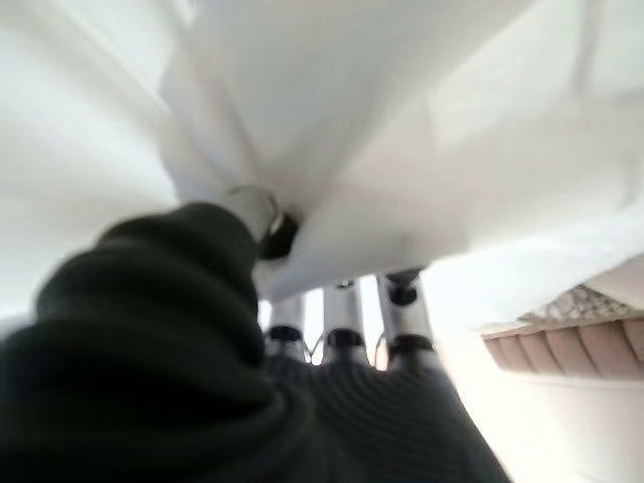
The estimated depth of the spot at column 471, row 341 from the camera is 2.0 m.
